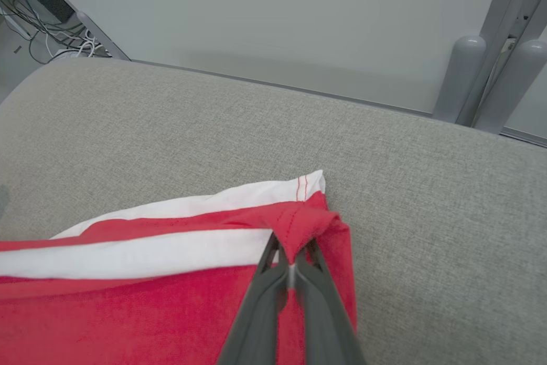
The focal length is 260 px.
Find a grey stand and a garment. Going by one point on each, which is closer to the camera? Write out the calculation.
Grey stand: at (469, 50), depth ≈ 33.5 cm
Garment: at (107, 300), depth ≈ 16.2 cm
Compare the depths: 16.2 < 33.5
Closer: garment
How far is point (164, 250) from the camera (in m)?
0.153
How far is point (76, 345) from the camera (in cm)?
15.3
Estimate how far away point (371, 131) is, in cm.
19.8
